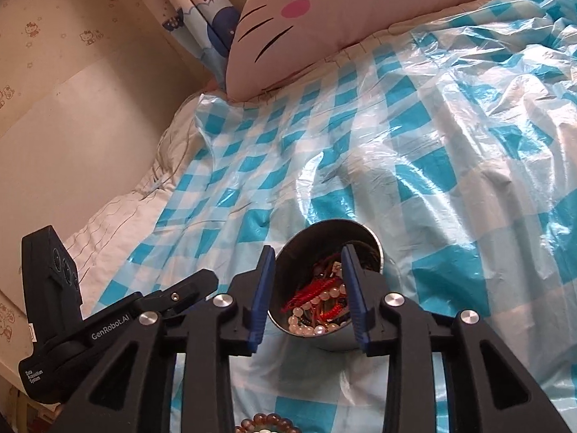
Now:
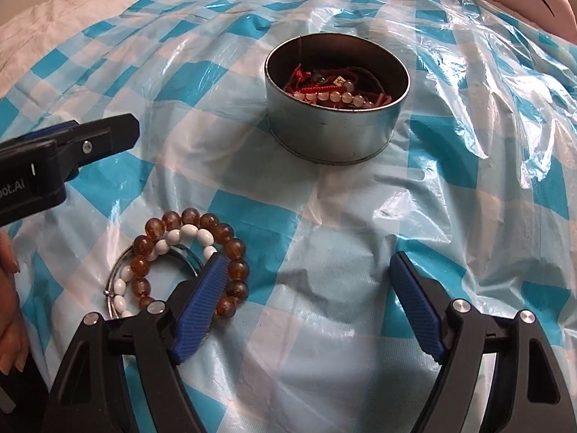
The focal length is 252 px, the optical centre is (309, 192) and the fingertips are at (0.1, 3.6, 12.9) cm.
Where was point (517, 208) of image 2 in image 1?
[543, 306]
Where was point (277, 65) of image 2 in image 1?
[279, 282]
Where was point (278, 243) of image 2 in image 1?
[323, 428]
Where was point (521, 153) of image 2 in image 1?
[536, 225]
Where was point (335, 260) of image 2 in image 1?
out of view
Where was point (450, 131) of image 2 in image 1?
[449, 267]
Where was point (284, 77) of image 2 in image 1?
[291, 291]
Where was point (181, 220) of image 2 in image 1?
[254, 423]
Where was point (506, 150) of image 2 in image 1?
[518, 238]
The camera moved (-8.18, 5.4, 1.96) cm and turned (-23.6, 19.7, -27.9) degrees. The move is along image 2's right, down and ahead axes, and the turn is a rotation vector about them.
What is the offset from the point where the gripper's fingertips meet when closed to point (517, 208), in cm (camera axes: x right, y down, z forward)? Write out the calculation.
Match in image 1: (543, 306)
Lens distortion: too large to triangulate
Depth by eye ≈ 12.8 cm
Right of the camera ≈ 14.2 cm
Down from the camera ≈ 1.1 cm
Offset = (right, down, depth) − fingertips = (14.2, 1.1, 12.8) − (0.1, 3.6, 12.9) = (14.1, -2.5, -0.1) cm
If I closed now, would that point be between the fingertips? no
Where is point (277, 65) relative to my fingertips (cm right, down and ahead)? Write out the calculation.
Match in image 1: (279, 282)
Lens distortion: large, but it has little effect on this depth
Without the rotation = (279, 282) rotated by (23.6, -19.7, 27.9) degrees = (172, 133)
Disparity in x = 172 − 277 = -105 px
Pixels from centre = 172 − 309 = -137 px
Depth = (focal length × move right − pixels from centre × move ahead) / disparity = (252 × (-8.18) − (-137) × 1.96) / (-105) = (-2061.36 − (-268.52)) / (-105) = -1792.84 / (-105) = 17.1 cm
Right of the camera ≈ -2.3 cm
Down from the camera ≈ -9.5 cm
Offset = (right, down, depth) − fingertips = (-2.3, -9.5, 17.1) − (0.1, 3.6, 12.9) = (-2.4, -13.1, 4.2) cm
If I closed now, would that point be between the fingertips? no
